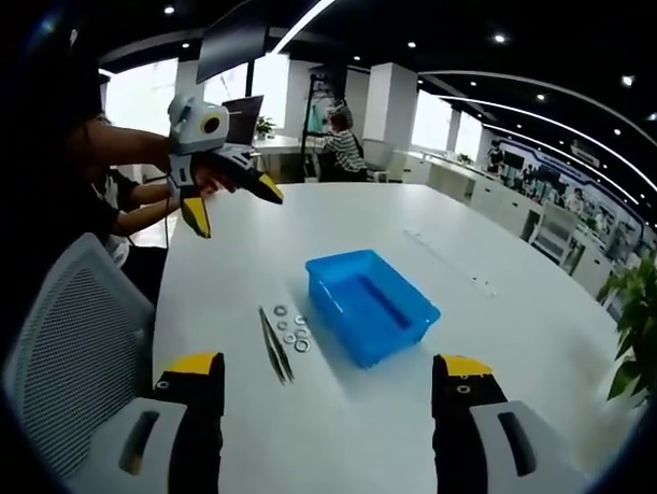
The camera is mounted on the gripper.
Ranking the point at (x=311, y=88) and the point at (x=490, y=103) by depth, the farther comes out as the point at (x=490, y=103).
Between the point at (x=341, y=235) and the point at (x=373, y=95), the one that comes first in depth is the point at (x=341, y=235).
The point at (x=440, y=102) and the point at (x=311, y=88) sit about 4.24 metres from each other.
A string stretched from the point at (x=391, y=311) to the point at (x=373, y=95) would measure 4.58 metres.
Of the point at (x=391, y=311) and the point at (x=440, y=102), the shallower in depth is the point at (x=391, y=311).
